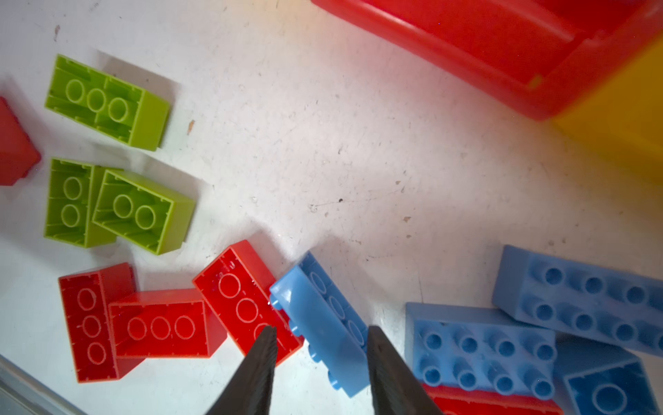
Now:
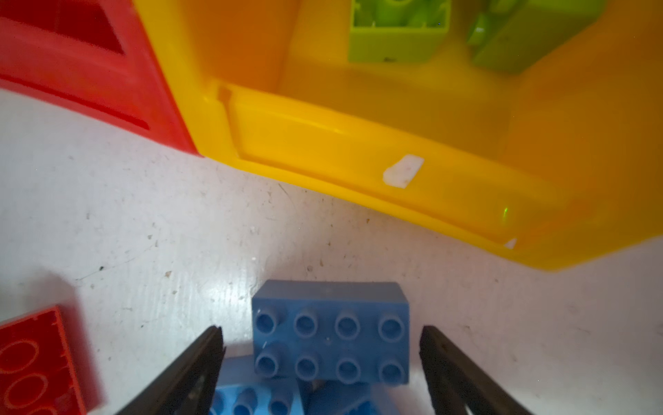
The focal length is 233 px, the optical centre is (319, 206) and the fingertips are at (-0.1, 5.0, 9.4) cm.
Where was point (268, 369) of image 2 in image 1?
[544, 315]
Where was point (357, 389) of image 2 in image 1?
[619, 351]
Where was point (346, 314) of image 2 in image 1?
[637, 285]
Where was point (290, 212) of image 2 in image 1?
[544, 188]
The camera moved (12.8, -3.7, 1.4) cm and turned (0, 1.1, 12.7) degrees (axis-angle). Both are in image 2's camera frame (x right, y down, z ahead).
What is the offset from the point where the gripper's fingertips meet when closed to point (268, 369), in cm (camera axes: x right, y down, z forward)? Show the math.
Same point in image 1: (544, 315)
Lens distortion: small
Corrected for the turn = (544, 315) rotated by (0, -1.1, -12.7) degrees = (553, 262)
Parallax in x = 553 - 268 = 285 px
Pixels from centre = 553 - 319 = 234 px
Depth = (focal length * move right - pixels from centre * move ahead) / parallax = (233 * 12.8 - 234 * 1.4) / 285 = (2982.4 - 327.6) / 285 = 2654.8 / 285 = 9.3 cm
Right of the camera ~ -2.0 cm
Down from the camera ~ 6.1 cm
From the fingertips = (right, down, depth) - fingertips = (-2.0, 6.1, 9.3) - (-0.1, 5.0, 9.4) = (-1.9, 1.1, -0.1) cm
If I closed now, would that point be between the fingertips? yes
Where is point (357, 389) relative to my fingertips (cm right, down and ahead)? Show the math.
Same point in image 1: (619, 351)
Lens distortion: small
Corrected for the turn = (619, 351) rotated by (0, -1.1, -12.7) degrees = (631, 280)
Parallax in x = 631 - 357 = 274 px
Pixels from centre = 631 - 319 = 312 px
Depth = (focal length * move right - pixels from centre * move ahead) / parallax = (233 * 12.8 - 312 * 1.4) / 274 = (2982.4 - 436.8) / 274 = 2545.6 / 274 = 9.3 cm
Right of the camera ~ 1.5 cm
Down from the camera ~ 6.9 cm
From the fingertips = (right, down, depth) - fingertips = (1.5, 6.9, 9.3) - (-0.1, 5.0, 9.4) = (1.6, 1.9, -0.1) cm
If I closed now, would that point be between the fingertips? maybe
